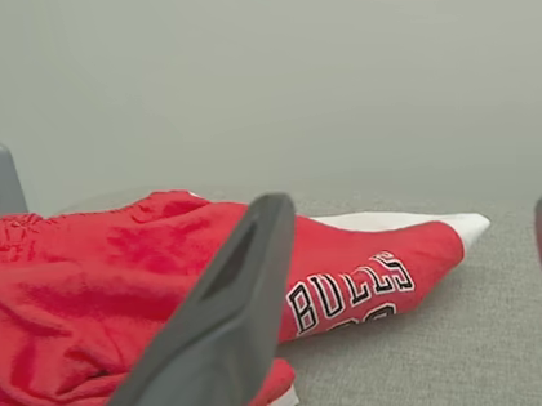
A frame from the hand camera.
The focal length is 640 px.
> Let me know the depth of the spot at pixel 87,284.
About 27 cm
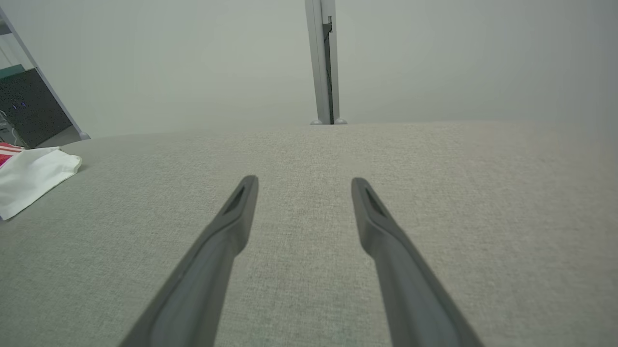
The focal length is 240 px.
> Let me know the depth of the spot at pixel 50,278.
About 20 cm
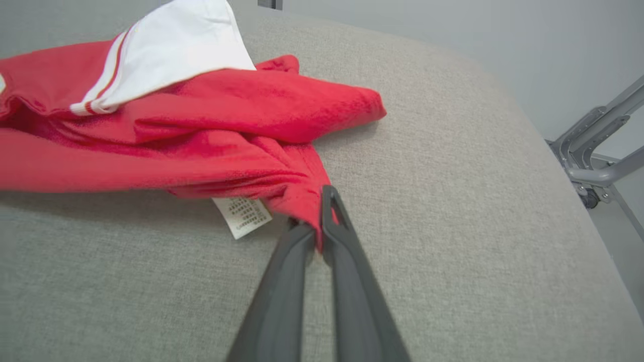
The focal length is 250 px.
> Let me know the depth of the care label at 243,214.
About 14 cm
